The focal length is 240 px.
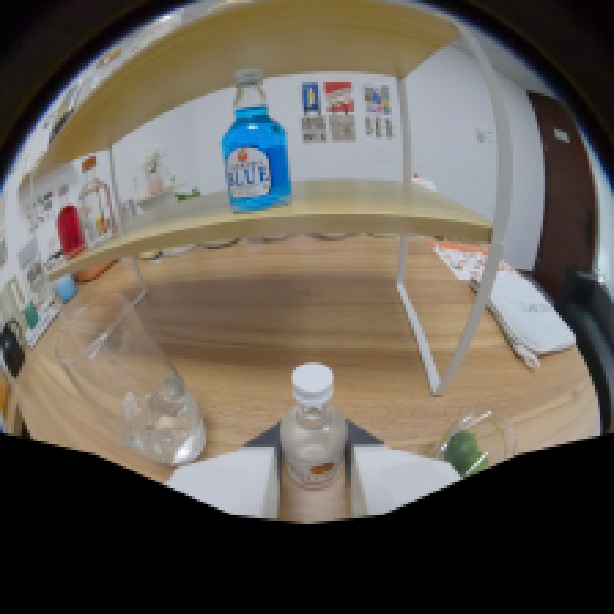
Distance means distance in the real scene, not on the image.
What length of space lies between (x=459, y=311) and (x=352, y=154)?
1722mm

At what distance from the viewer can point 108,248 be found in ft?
0.434

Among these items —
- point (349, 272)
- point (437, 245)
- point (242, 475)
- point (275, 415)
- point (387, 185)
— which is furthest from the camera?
point (437, 245)

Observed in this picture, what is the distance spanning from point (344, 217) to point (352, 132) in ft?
6.129

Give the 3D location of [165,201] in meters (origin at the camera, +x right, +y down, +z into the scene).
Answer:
(-0.997, -0.758, 1.349)

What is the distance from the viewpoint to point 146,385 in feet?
0.338

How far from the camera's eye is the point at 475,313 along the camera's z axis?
0.131 meters

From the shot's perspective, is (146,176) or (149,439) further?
(146,176)

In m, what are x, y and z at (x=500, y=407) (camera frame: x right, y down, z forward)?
(0.191, 0.097, 0.160)

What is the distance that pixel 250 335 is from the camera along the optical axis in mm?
283

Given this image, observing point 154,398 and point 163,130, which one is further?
point 163,130

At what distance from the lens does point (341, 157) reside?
156.0 centimetres

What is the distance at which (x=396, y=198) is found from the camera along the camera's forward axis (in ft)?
0.479

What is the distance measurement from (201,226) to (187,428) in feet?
0.429

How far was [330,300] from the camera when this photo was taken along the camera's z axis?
0.333 meters

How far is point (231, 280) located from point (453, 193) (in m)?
2.035

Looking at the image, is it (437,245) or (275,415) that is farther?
(437,245)

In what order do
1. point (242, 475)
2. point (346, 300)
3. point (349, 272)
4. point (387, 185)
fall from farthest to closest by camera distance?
point (349, 272) > point (346, 300) > point (387, 185) > point (242, 475)

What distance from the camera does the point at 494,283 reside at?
30.6 cm

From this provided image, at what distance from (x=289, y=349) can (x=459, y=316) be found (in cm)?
23.0

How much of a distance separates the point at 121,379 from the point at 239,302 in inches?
10.23

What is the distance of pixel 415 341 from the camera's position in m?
0.253

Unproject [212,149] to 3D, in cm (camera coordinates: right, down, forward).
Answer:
(-79.9, -134.7, 156.8)
